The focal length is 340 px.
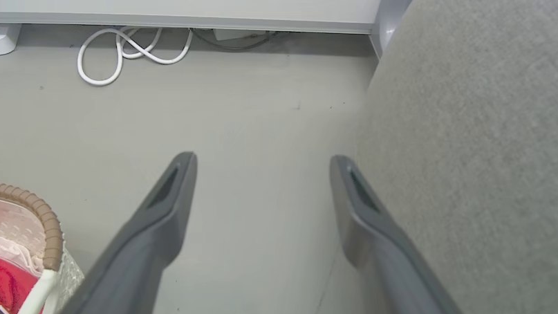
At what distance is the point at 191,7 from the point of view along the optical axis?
0.526 m

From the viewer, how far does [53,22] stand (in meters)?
0.538

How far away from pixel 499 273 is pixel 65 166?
492 millimetres

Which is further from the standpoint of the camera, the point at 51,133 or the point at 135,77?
the point at 135,77

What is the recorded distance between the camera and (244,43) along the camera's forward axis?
2.044ft

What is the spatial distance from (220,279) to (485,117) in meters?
0.312

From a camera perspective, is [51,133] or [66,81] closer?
[51,133]

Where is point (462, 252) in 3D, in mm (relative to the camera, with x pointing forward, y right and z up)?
(149, 79, -41)

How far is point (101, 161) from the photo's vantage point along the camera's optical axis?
0.455 meters

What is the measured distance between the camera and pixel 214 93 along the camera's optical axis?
0.548m

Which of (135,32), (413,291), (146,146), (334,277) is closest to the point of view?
(413,291)

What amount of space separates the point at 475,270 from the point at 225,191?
337 mm

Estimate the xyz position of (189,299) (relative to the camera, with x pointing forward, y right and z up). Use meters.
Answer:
(0.358, -0.096, -0.151)

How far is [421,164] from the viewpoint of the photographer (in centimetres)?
19.2

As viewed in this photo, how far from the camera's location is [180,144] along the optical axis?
480mm

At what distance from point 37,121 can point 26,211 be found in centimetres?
31.3

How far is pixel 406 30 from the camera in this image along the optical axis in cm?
24.1

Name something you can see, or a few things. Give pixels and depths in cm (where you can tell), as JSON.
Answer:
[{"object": "basket", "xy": [41, 211], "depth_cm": 23.6}, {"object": "coiled white cable", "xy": [130, 50]}]
